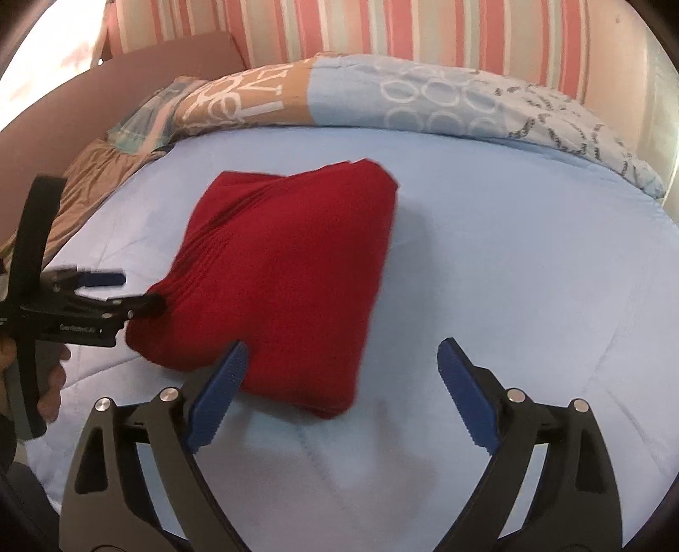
- Distance from the surface at [465, 278] to the rolled patterned duvet seen at [382, 98]? Round it.
- 50 cm
- which one is more distant the rolled patterned duvet seen at [382, 98] or the pale blue bed seen at [487, 237]
- The rolled patterned duvet
- What's the z-distance of the surface at [222, 66] from the camera? Round it.
- 112 cm
- Which is closer to where the photo was taken from, the surface at [357, 62] or the folded red knit garment seen at [293, 271]?
- The folded red knit garment seen at [293, 271]
- Tell me the distance from the camera to the surface at [375, 207]. Round it.
- 23 cm
- Camera-to-surface at [200, 258] range? Round it.
- 20 cm
- Which one is closer up, the surface at [324, 49] or the surface at [465, 278]?
- The surface at [465, 278]
- what depth is the surface at [414, 269] at
Round it.
- 26 cm
